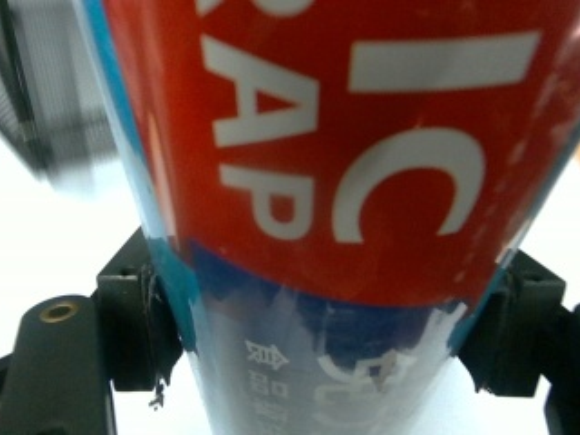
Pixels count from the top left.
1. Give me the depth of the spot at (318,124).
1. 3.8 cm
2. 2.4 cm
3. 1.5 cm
1
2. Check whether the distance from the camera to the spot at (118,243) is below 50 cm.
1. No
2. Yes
2
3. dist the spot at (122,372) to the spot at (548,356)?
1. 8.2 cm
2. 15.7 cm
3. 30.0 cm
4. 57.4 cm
1
